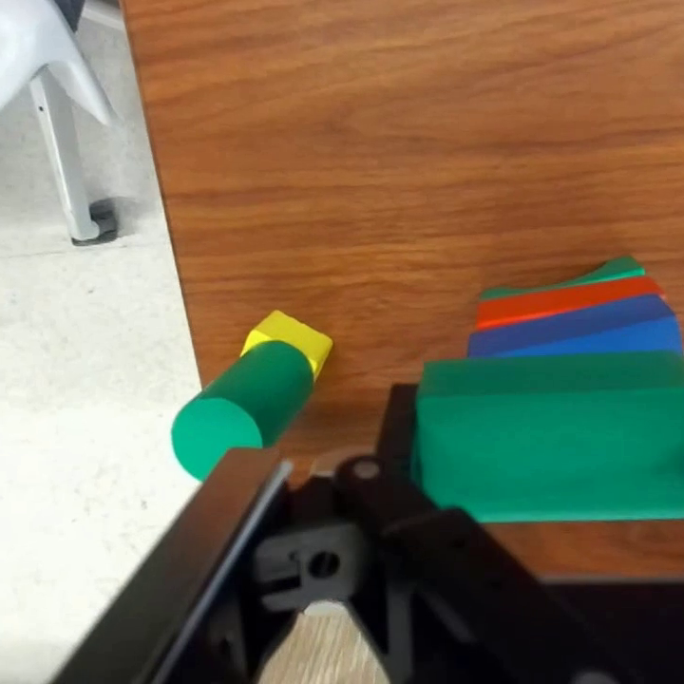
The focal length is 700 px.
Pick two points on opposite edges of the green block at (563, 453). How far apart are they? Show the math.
True size ≈ 3.9 cm
Edges: (562, 356), (565, 519)
Apparent size = √((565 - 562)² + (519 - 356)²) = 163 px
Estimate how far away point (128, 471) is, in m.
1.251
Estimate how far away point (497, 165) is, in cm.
28.6
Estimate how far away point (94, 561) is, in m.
1.311
